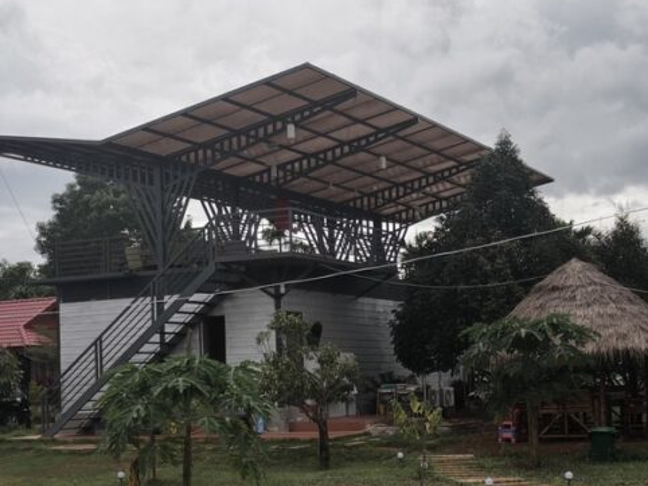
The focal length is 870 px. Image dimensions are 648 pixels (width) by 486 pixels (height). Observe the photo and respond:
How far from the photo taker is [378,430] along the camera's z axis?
17.8 m

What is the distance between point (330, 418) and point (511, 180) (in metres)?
7.35

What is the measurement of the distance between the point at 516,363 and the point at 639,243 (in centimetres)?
1280

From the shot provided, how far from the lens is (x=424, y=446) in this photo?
1515 centimetres

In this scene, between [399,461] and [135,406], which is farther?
[399,461]

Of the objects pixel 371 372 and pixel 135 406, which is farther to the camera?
pixel 371 372

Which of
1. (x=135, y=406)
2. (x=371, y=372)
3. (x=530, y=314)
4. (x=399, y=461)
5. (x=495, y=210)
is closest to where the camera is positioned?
(x=135, y=406)

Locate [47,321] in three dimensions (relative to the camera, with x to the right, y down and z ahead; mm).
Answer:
(-9157, 2631, 28729)

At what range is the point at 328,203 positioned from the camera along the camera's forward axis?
82.7 feet

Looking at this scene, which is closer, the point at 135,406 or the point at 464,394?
the point at 135,406

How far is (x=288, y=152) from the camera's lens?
21.1 metres

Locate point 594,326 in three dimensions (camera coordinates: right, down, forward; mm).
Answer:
(4725, 1471, 14999)

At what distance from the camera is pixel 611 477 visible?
36.7 ft

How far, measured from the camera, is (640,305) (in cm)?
1619

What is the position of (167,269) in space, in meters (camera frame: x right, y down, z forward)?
(-3.60, 0.63, 20.05)

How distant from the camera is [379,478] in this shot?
1174cm

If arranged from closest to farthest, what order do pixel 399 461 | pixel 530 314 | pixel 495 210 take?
pixel 399 461 → pixel 530 314 → pixel 495 210

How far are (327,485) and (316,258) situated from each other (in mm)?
8707

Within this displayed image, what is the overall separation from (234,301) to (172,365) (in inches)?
511

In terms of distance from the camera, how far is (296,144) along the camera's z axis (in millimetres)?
20606

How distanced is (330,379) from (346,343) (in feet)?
29.0

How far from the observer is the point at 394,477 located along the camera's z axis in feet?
39.0

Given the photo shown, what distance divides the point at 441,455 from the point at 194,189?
366 inches
